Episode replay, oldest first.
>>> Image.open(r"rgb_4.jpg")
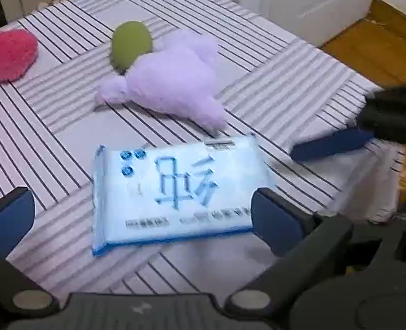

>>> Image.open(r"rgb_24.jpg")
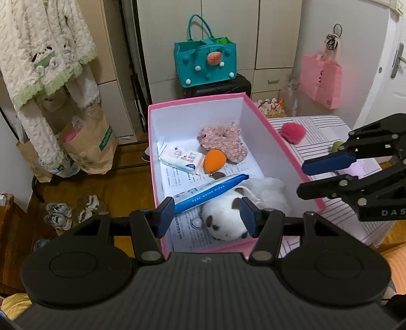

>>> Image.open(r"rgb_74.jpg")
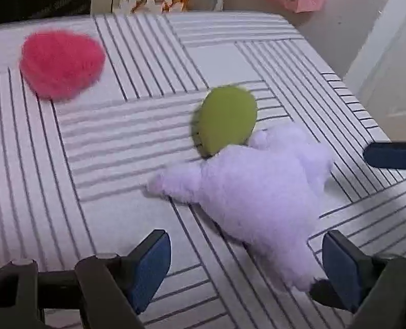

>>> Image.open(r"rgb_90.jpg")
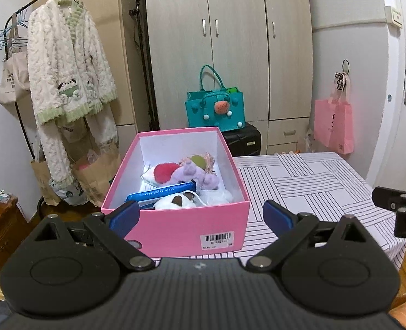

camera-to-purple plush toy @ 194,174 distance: 0.386 m
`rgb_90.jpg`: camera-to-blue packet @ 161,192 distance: 0.349 m
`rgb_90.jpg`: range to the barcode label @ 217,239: 0.286 m
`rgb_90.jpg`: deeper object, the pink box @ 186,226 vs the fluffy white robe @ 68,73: the fluffy white robe
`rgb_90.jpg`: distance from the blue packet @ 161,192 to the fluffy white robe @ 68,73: 0.793 m
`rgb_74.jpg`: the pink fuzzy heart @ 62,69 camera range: 0.251 m
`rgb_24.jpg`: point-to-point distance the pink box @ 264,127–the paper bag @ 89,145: 0.889 m
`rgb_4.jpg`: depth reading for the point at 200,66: 0.301 m
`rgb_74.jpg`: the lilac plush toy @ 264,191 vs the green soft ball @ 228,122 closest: the lilac plush toy
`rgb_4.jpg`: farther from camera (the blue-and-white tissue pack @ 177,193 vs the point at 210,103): the point at 210,103
